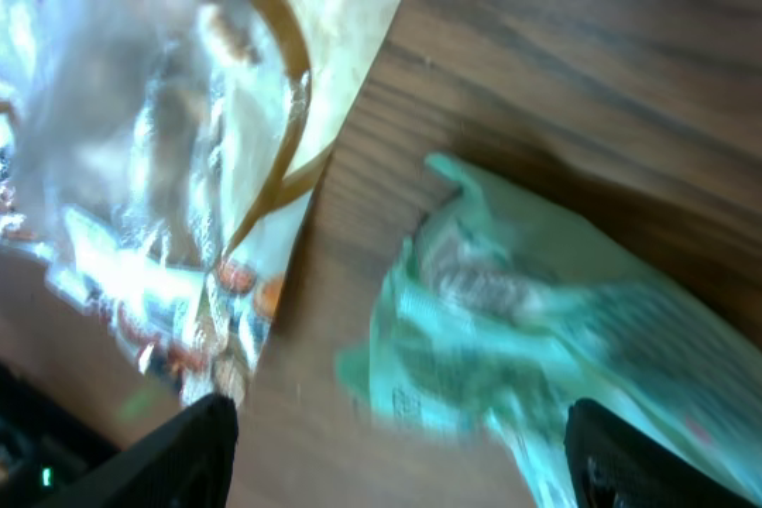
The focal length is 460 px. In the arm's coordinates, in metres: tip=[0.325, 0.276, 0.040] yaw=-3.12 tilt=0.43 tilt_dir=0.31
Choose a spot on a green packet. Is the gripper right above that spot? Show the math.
Green packet: pixel (529, 322)
Going straight down, the gripper lands at: (449, 347)
Error right in the picture ≈ 0.018 m
Error up in the picture ≈ 0.013 m
Picture right, in the arm's axes = (cos(yaw), sin(yaw)) = (cos(-3.12), sin(-3.12)) = (-1.000, -0.022)
Picture up, in the arm's axes = (-sin(yaw), cos(yaw)) = (0.022, -1.000)
Move = error right · picture right + error up · picture up = 0.018 · (-1.000, -0.022) + 0.013 · (0.022, -1.000) = (-0.018, -0.013) m
Target = tip + move = (0.325, 0.276) + (-0.018, -0.013) = (0.307, 0.263) m
Distance to move = √((-0.018)² + (-0.013)²) = 0.022 m
Lined up (within 0.02 m)? 0.022 ≥ 0.02, so no
